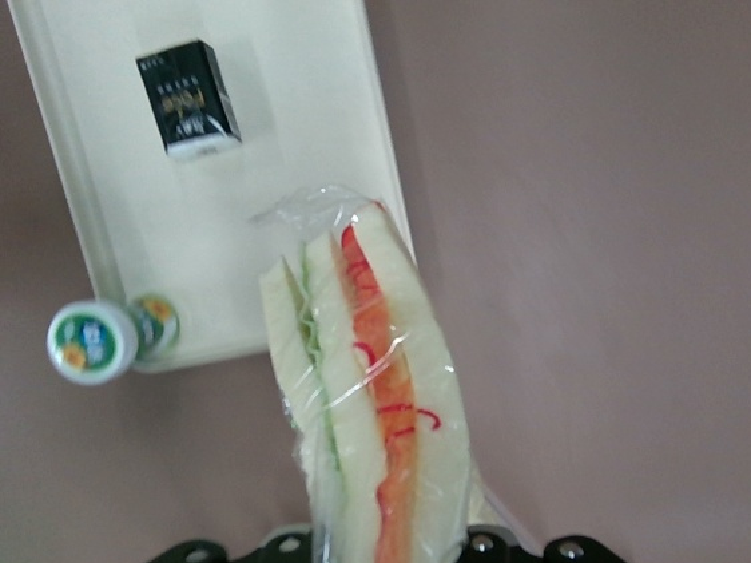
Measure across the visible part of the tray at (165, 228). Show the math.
True size ≈ 26.5 cm
Opposite edges: (65, 190), (386, 125)
Size in the image = √((386 - 65)² + (190 - 125)²) = 328 px
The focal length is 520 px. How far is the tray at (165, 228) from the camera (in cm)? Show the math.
Distance from the camera = focal length × true size / size in the image = 520 × 26.5 / 328 = 42.0 cm
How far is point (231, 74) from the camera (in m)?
0.403
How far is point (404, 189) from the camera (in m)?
0.416
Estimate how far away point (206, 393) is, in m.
0.445
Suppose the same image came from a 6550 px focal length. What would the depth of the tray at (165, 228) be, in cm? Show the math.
Distance from the camera = focal length × true size / size in the image = 6550 × 26.5 / 328 = 529.2 cm
